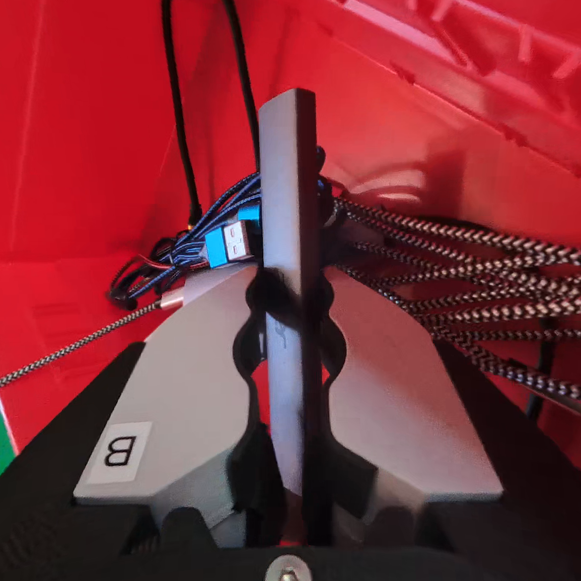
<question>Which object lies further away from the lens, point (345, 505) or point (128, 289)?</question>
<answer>It's point (128, 289).</answer>
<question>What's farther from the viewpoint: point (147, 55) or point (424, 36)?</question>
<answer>Point (147, 55) is farther.</answer>
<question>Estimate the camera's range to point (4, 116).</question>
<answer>Roughly 202 millimeters from the viewpoint.</answer>
